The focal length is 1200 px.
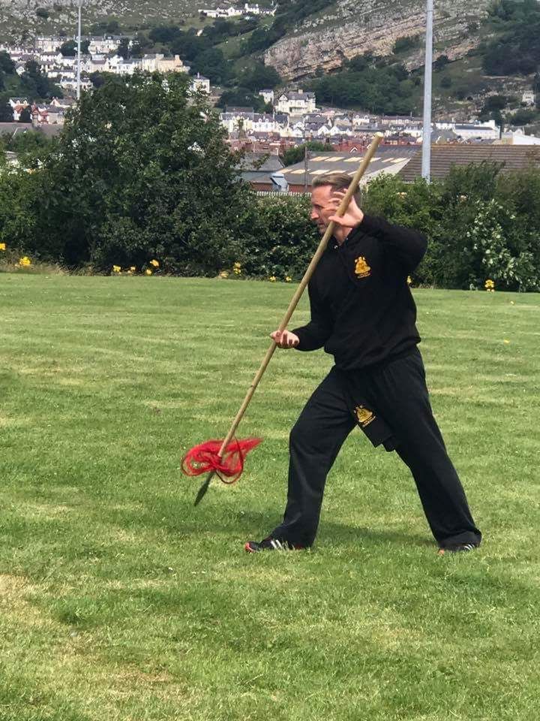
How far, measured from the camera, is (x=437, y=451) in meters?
6.80

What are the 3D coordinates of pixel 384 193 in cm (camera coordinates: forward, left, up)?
(3091, -294, 429)

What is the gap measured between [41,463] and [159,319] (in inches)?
376

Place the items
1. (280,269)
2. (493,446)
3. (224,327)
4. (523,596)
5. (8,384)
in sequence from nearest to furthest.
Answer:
1. (523,596)
2. (493,446)
3. (8,384)
4. (224,327)
5. (280,269)

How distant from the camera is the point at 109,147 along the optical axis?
31.2m

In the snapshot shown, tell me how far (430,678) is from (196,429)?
5.65 meters

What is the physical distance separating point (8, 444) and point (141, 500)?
1.85 meters

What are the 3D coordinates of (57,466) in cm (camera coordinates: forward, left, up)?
(880, 156, -78)

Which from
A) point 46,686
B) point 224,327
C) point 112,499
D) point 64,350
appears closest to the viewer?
point 46,686

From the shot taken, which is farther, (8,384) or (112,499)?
(8,384)

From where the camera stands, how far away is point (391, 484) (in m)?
8.80

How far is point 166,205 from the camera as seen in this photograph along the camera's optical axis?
30625 millimetres

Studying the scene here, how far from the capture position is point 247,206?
31391 mm

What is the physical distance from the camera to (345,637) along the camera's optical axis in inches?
213

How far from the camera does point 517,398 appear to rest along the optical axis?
40.3 feet

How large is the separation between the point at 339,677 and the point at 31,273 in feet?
79.0

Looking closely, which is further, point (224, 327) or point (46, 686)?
point (224, 327)

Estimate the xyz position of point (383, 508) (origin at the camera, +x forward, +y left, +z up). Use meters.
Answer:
(8.15, -0.77, -1.00)

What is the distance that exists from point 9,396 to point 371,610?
20.9ft

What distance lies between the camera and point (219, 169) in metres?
31.6

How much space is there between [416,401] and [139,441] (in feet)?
11.9

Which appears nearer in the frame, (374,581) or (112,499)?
(374,581)

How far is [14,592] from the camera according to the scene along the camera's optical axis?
5.83m
